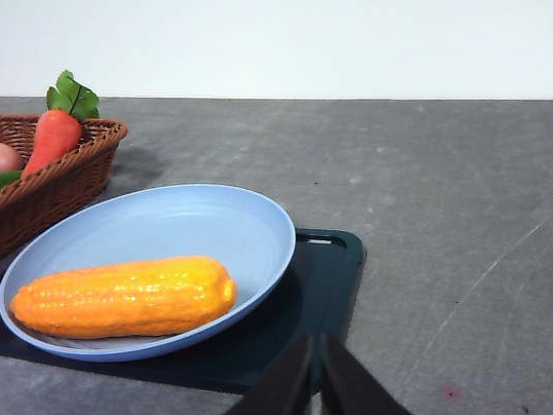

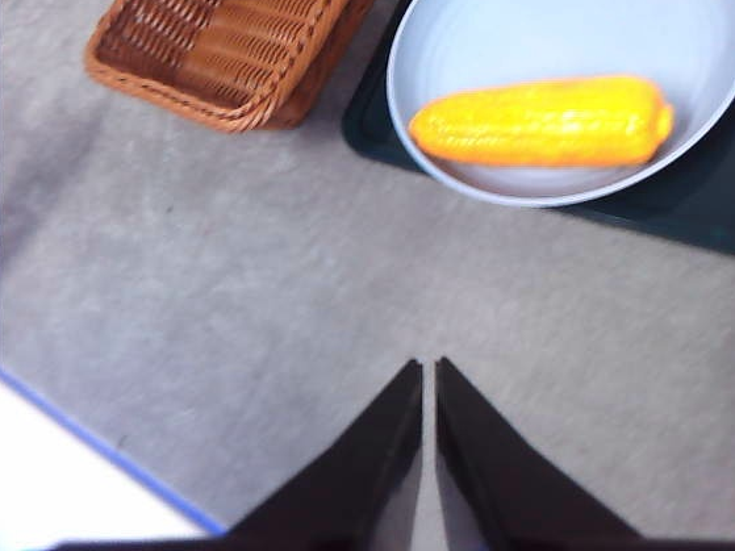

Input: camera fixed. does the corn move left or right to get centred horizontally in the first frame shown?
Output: right
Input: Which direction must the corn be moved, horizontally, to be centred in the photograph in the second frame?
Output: left
